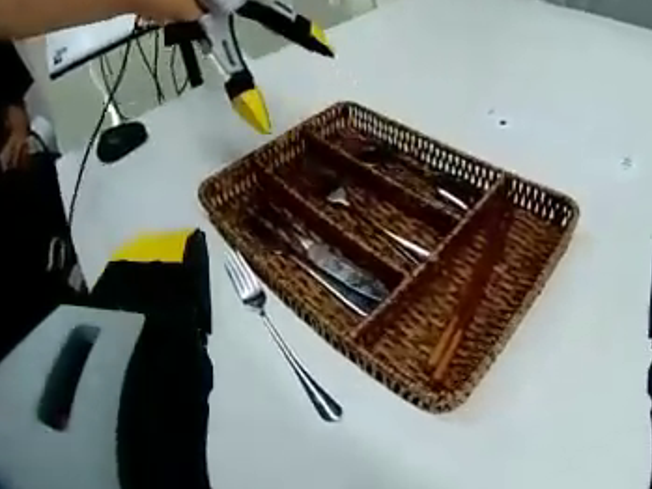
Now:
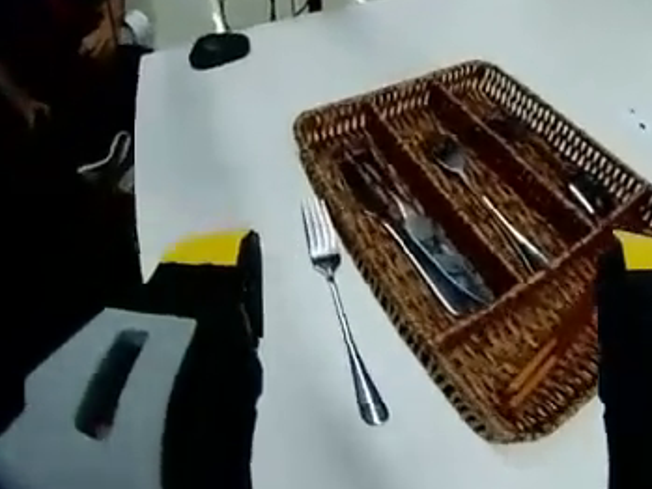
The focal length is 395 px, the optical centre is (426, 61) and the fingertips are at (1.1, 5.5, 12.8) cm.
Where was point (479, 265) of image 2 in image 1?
[375, 272]
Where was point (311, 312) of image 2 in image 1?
[256, 346]
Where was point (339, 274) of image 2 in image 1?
[267, 308]
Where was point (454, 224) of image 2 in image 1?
[345, 244]
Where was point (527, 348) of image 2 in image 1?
[435, 329]
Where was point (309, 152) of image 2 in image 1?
[216, 213]
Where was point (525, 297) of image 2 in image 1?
[419, 289]
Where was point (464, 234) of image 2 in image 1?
[354, 250]
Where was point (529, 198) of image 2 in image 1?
[406, 209]
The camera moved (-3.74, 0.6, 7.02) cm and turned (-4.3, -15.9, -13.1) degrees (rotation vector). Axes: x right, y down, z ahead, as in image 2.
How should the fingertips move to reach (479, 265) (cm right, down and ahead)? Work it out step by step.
In image 1: (375, 272)
Lens distortion: too large to triangulate
Depth by eye: about 28.8 cm
Right of the camera: about 4.3 cm
Down from the camera: about 16.6 cm
From the fingertips = (right, down, depth) - fingertips = (4.3, 16.6, 28.8) - (1.1, 5.5, 12.8) = (3.2, 11.1, 16.0) cm
Is that point where the fingertips would close? no
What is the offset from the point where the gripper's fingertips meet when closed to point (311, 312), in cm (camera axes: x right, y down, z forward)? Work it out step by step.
In image 1: (256, 346)
Lens distortion: too large to triangulate
Depth by eye: about 24.9 cm
Right of the camera: about -8.9 cm
Down from the camera: about 19.3 cm
From the fingertips = (right, down, depth) - fingertips = (-8.9, 19.3, 24.9) - (1.1, 5.5, 12.8) = (-10.0, 13.8, 12.1) cm
Is that point where the fingertips would close? no
